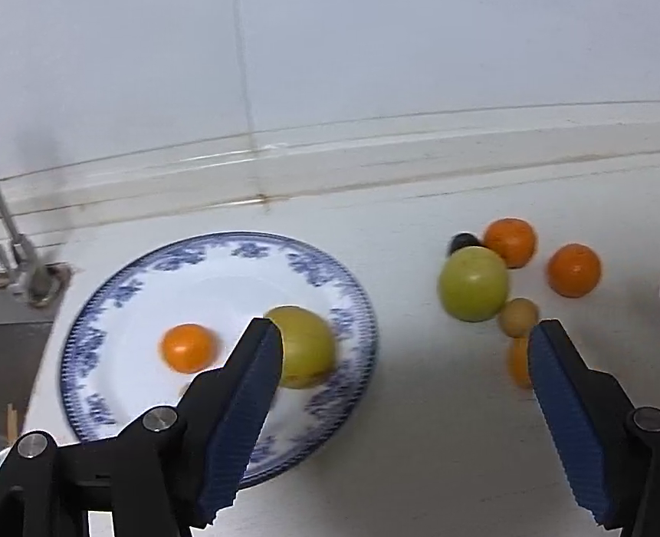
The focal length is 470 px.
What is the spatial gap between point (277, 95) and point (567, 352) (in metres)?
0.359

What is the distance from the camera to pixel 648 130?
1.437ft

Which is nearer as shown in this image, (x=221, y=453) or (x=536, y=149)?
(x=221, y=453)

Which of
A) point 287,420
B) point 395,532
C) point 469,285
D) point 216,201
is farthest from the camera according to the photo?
point 216,201

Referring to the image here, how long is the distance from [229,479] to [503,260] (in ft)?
0.848

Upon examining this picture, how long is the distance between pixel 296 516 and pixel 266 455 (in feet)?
0.120

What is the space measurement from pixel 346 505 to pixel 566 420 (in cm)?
17.3

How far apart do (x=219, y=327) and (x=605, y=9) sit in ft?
1.489

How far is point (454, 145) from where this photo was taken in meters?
0.429

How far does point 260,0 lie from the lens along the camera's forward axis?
33.5 centimetres

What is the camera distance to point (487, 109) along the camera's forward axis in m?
0.422

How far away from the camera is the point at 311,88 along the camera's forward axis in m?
0.392

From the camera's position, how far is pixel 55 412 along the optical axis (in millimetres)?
274

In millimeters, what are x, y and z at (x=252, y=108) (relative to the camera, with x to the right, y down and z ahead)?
(-72, -139, 398)

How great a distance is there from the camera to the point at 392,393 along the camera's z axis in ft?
0.900

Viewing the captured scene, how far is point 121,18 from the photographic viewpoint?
327 millimetres

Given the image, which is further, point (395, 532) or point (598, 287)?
point (598, 287)

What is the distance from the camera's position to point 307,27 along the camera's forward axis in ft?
1.165

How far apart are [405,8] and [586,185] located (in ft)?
0.829

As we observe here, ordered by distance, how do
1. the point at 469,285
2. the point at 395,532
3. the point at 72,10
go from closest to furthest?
the point at 395,532 → the point at 469,285 → the point at 72,10

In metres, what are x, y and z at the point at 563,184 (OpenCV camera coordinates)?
(0.233, -0.081, 0.424)

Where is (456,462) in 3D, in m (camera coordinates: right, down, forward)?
(0.064, 0.107, 0.234)
